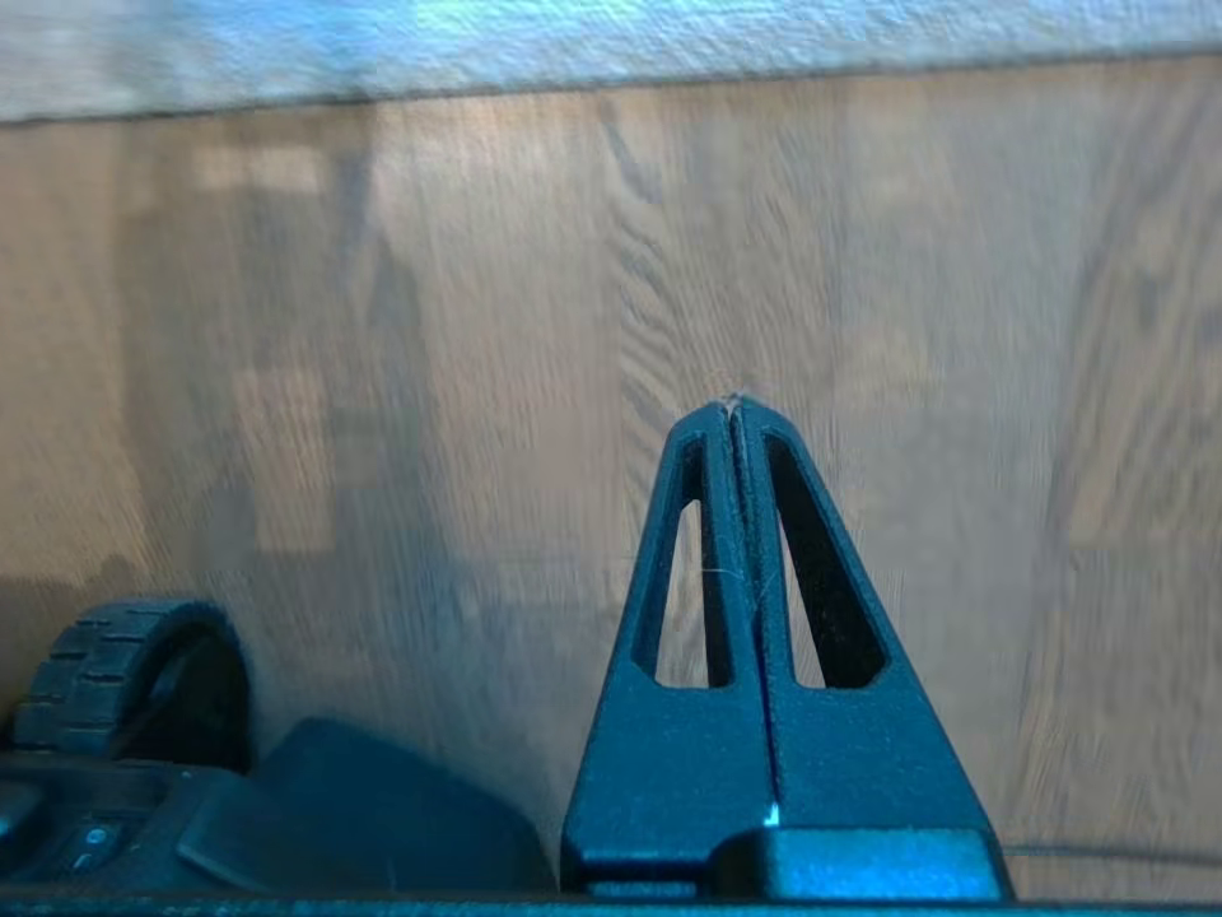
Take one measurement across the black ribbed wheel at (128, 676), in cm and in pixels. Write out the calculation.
Actual size ~ 12.1 cm
Edge pixels: (38, 669), (248, 687)
Size in the image = sqrt((248 - 38)**2 + (687 - 669)**2) = 211 px
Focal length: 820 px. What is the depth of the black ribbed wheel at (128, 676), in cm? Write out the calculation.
Distance from the camera = focal length * actual size / size in the image = 820 * 12.1 / 211 = 47.0 cm
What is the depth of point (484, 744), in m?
0.57
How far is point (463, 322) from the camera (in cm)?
46.4
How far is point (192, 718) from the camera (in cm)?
48.6
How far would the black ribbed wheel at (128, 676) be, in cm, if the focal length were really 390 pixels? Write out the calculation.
Distance from the camera = focal length * actual size / size in the image = 390 * 12.1 / 211 = 22.4 cm
